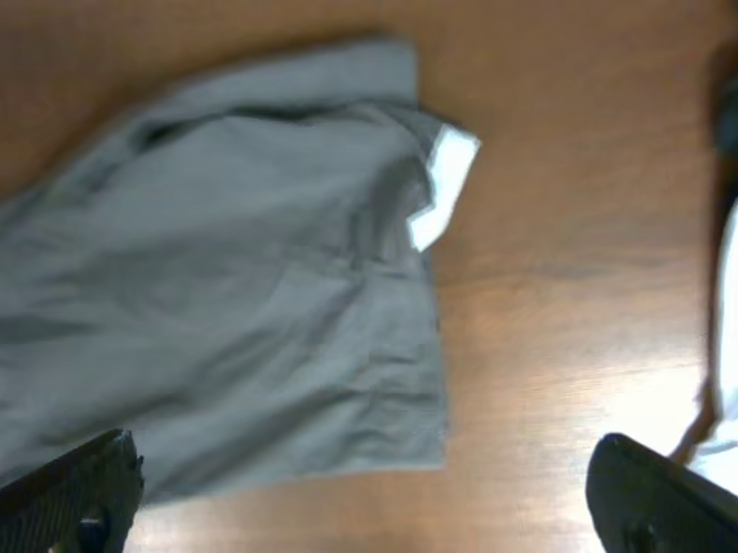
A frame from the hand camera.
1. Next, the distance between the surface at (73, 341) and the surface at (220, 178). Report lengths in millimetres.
191 mm
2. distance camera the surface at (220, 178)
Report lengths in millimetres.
382 mm
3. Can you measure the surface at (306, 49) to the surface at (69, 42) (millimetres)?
190 mm
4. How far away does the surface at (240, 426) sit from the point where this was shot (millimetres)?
407 mm
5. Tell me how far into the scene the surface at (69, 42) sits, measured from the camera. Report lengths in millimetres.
383 mm
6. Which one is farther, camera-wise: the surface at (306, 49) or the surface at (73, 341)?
the surface at (73, 341)
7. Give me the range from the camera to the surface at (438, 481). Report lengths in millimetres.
392 mm
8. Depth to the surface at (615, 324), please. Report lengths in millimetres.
359 mm
